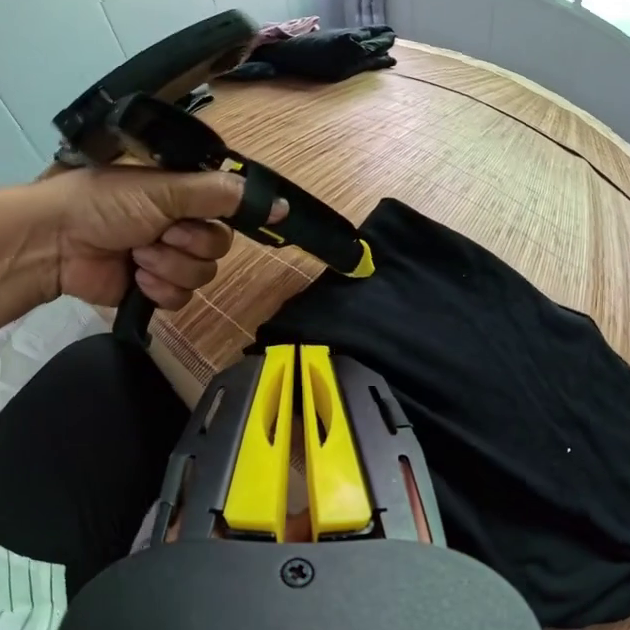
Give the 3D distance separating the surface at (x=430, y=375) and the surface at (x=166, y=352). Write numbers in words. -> Twenty-seven centimetres.
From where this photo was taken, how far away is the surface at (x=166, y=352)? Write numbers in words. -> Twenty-eight centimetres.
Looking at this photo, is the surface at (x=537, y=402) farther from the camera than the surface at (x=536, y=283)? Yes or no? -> No.
